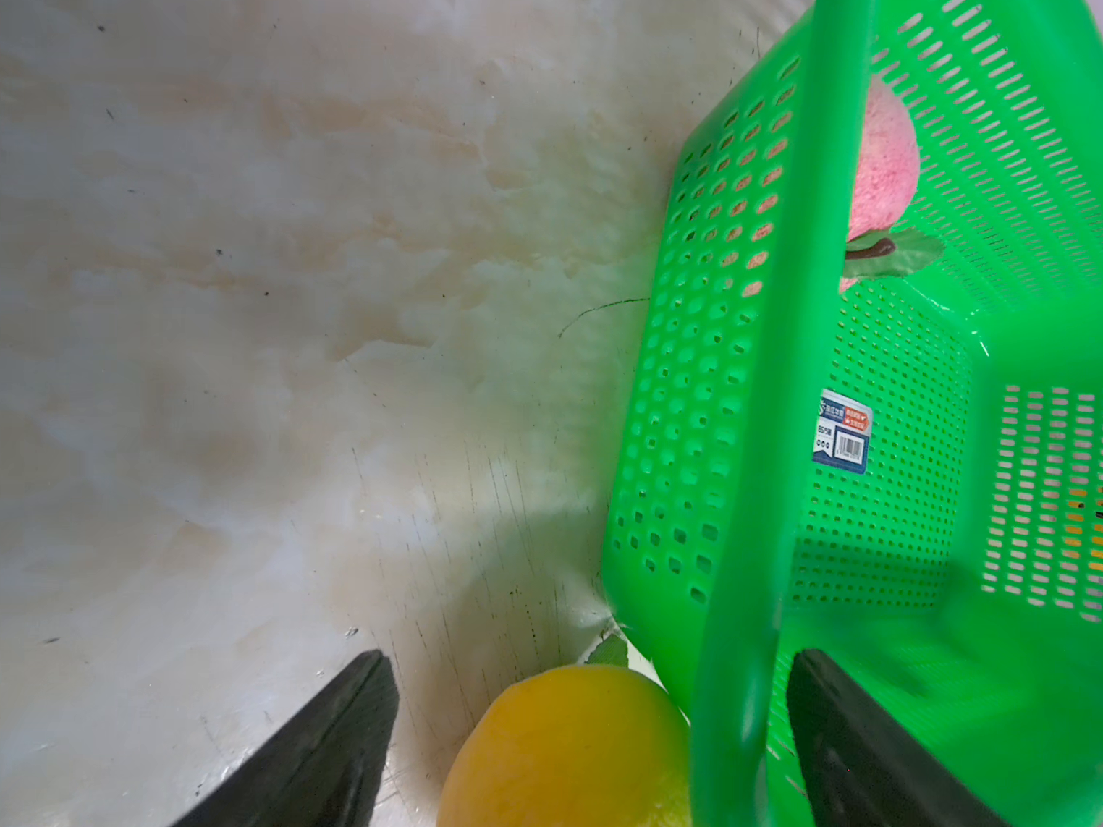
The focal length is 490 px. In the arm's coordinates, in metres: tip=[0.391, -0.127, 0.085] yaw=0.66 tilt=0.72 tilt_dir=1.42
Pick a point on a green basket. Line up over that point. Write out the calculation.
Green basket: pixel (978, 570)
Where the gripper would land: (464, 579)
Error right in the image ≈ 0.353 m
Error up in the image ≈ -0.054 m
Image right, in the arm's axes = (cos(yaw), sin(yaw)) = (cos(0.66), sin(0.66)) = (0.790, 0.613)
Image up, in the arm's axes = (-sin(yaw), cos(yaw)) = (-0.613, 0.790)
Move = error right × image right + error up × image up = 0.353 × (0.790, 0.613) + (-0.054) × (-0.613, 0.790) = (0.312, 0.174) m
Goal = tip + move = (0.391, -0.127) + (0.312, 0.174) = (0.703, 0.047) m
Distance to move = √(0.312² + 0.174²) = 0.357 m
Already lined up (within 0.02 m)? 0.357 ≥ 0.02, so no
